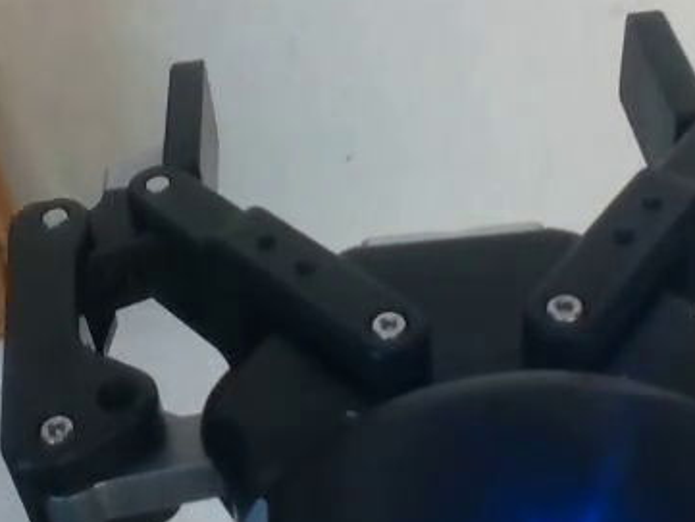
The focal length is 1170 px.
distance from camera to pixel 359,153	19.7 inches
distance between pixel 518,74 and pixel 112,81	6.5 inches
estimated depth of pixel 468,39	18.5 inches
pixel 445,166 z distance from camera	20.2 inches
